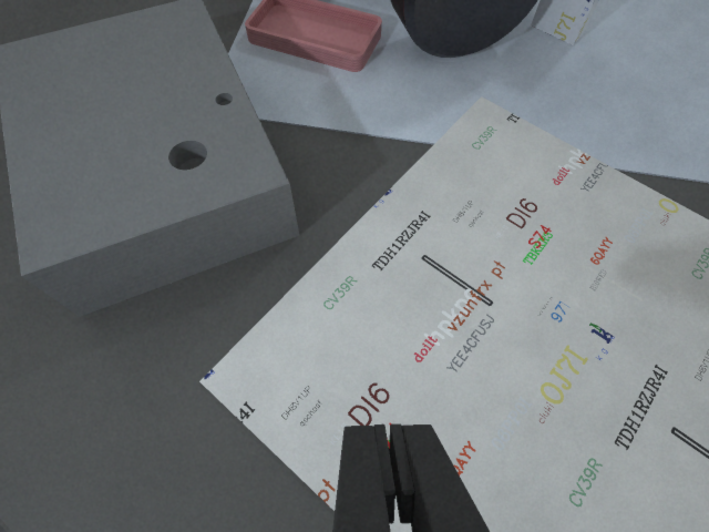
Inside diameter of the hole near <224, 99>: 8 mm
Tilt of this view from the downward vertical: 28°
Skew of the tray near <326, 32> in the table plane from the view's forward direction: 69°
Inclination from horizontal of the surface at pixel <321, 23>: 0°
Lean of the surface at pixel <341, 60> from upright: 1°
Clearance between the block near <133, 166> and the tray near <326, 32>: 23 mm
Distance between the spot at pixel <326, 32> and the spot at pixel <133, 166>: 158 mm
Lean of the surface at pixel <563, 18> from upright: 0°
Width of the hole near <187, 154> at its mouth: 16 mm
